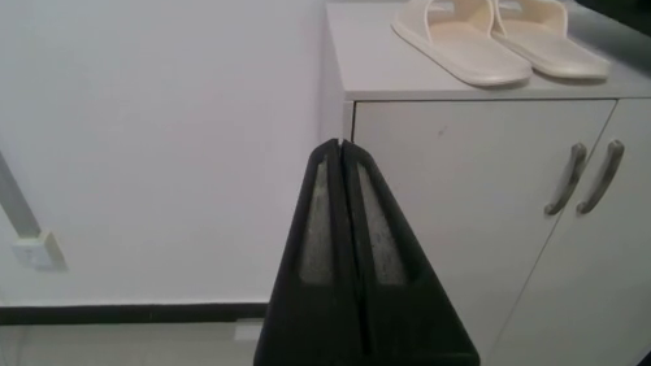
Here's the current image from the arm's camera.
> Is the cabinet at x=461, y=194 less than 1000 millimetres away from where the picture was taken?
yes
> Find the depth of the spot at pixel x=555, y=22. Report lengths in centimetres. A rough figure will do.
50 centimetres
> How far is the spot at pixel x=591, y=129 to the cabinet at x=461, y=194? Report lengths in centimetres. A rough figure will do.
15 centimetres
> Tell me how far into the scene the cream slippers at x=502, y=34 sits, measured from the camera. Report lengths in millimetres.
480 millimetres
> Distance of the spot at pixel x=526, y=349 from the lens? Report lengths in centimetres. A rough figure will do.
74 centimetres
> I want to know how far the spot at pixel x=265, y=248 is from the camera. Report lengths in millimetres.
940 millimetres
